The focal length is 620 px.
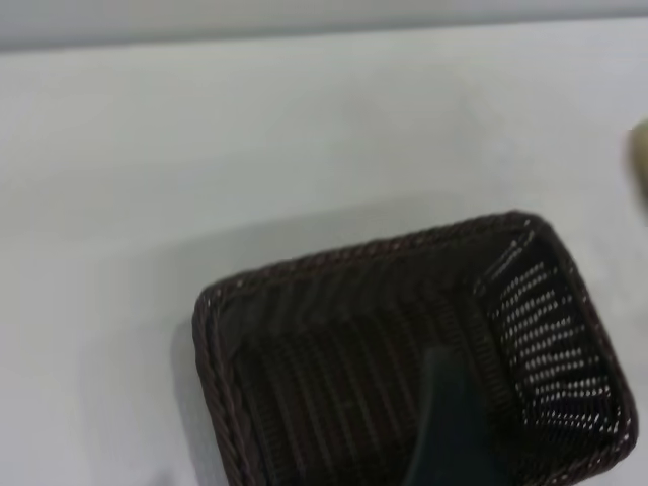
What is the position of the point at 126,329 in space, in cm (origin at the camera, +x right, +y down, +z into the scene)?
(-15.9, 6.1, 48.4)

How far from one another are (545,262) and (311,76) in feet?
0.969

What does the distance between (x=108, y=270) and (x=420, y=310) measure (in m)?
0.260

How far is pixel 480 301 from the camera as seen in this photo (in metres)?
0.552

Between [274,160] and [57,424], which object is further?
[274,160]

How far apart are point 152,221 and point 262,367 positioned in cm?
15.6

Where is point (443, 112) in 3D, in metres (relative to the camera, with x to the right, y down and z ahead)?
(0.119, -0.145, 0.654)

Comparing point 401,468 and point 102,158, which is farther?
point 102,158

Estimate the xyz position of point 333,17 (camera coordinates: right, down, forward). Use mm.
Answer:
(3, -240, 643)

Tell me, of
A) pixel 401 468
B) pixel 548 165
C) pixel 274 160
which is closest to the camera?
pixel 401 468

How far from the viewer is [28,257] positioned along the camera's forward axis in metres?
0.485

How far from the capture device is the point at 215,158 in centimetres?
56.2

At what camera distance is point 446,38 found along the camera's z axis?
2.283 feet

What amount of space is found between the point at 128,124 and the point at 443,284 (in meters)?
0.311

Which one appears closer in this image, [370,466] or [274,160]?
[370,466]

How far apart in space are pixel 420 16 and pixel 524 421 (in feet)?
1.426

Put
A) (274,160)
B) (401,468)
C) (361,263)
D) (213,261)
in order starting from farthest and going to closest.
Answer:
(274,160), (213,261), (401,468), (361,263)

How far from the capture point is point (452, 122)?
25.71 inches

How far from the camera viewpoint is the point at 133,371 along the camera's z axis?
474mm

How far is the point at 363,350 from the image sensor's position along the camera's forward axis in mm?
510

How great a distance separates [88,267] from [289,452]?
0.213 m

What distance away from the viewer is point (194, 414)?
47.3 cm

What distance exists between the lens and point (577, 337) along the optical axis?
1.584 feet
